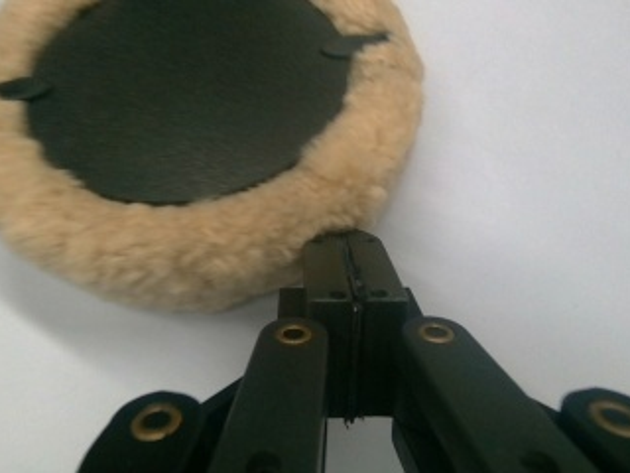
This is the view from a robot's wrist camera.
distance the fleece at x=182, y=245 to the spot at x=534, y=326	9.9 centimetres.
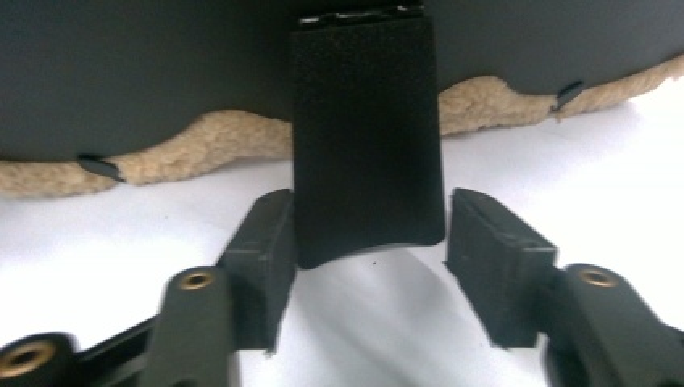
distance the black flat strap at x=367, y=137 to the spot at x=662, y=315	9.9 centimetres.
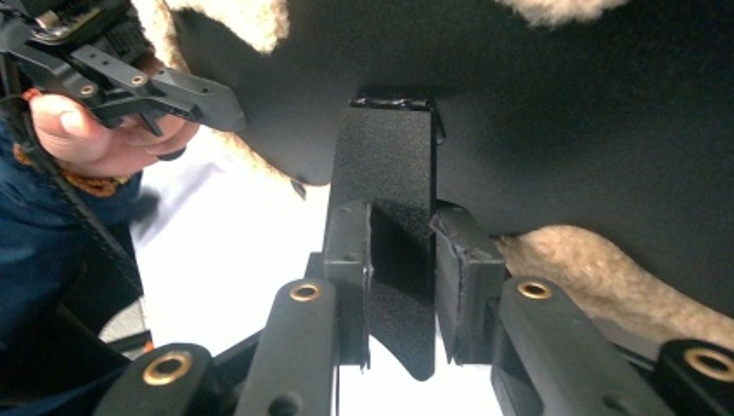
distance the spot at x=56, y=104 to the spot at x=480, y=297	22.4 centimetres.
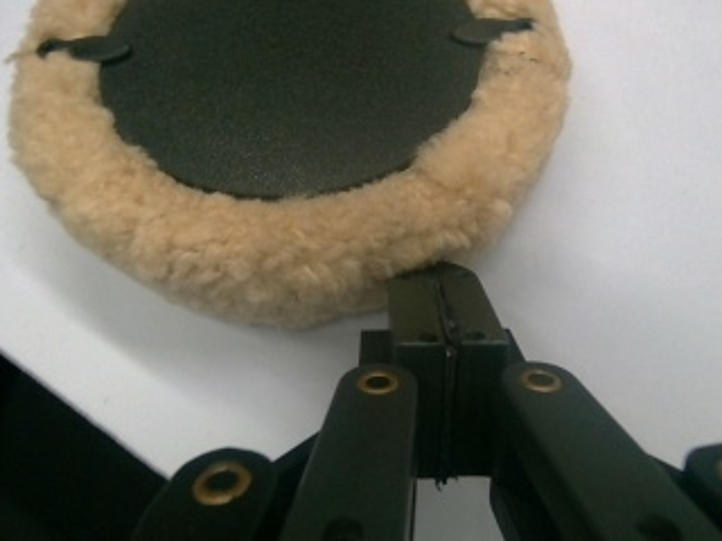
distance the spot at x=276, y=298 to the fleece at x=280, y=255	0.8 centimetres.
